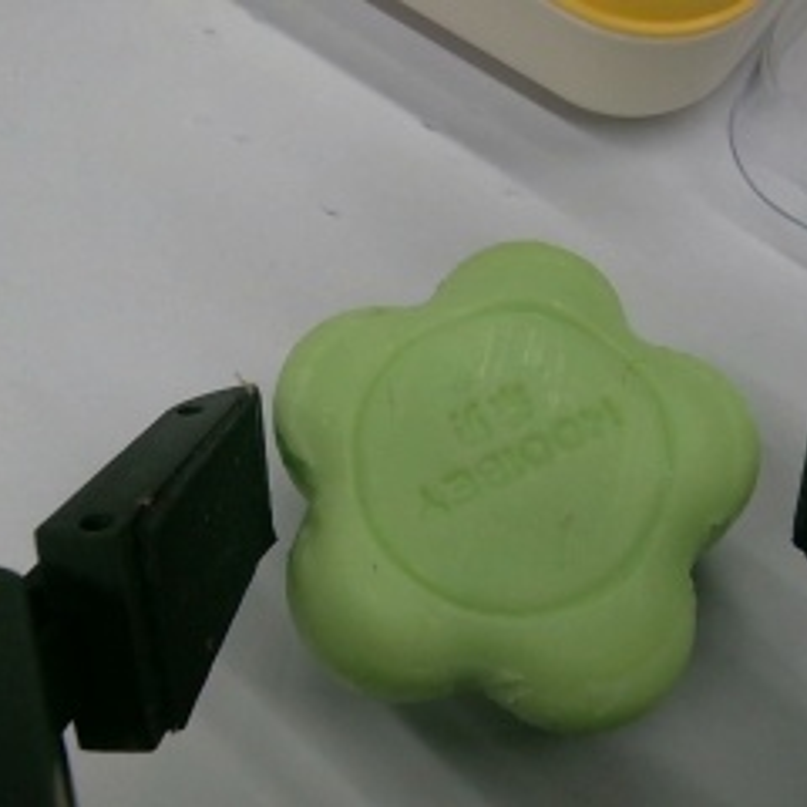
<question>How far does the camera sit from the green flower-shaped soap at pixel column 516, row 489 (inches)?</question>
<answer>3.4 inches</answer>
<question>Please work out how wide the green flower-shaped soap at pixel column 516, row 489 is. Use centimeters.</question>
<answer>5.8 centimeters</answer>
